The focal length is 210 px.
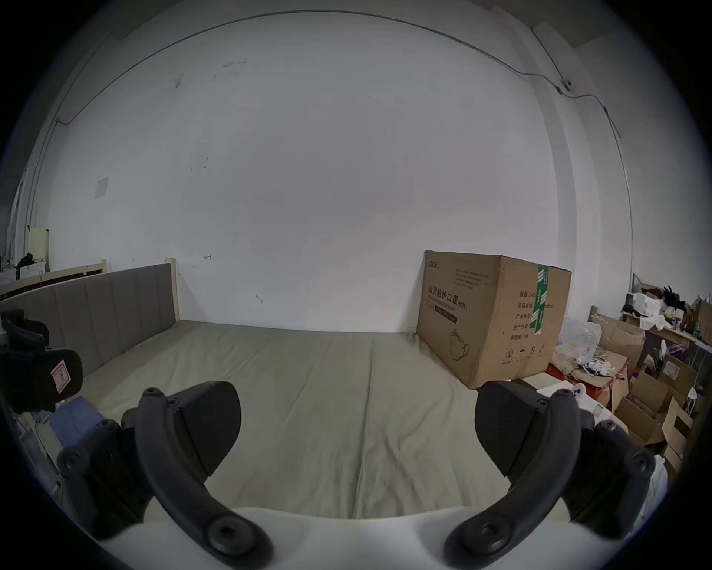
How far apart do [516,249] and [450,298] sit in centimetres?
87.5

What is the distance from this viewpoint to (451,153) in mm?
1058

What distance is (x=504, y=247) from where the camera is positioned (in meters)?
1.219

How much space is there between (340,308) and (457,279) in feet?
2.077

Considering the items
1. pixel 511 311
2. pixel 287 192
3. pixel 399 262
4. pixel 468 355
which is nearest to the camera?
pixel 511 311

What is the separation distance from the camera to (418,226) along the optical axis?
1.132 metres

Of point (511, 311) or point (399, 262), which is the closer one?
point (511, 311)

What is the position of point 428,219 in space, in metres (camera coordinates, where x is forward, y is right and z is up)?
(1.130, 0.419, 0.378)

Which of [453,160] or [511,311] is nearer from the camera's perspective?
[511,311]

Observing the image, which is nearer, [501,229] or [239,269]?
[239,269]

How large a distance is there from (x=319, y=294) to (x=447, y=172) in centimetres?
104.9

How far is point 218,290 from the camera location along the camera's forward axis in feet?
3.465

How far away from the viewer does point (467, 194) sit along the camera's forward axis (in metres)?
1.120

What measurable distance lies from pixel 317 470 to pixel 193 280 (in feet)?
3.958

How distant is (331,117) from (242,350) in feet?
4.281

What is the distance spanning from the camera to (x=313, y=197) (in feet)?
3.405

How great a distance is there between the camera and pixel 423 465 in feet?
1.152

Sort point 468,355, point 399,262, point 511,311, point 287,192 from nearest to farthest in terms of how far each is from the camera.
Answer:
1. point 511,311
2. point 468,355
3. point 287,192
4. point 399,262

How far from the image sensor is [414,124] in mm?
1004

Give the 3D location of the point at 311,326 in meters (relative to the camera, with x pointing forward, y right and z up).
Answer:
(1.160, -0.252, -0.230)

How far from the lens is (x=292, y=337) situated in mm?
1028

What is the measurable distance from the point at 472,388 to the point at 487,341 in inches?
7.70

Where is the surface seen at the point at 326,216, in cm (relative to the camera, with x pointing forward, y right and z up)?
(106.6, -15.5, 36.2)
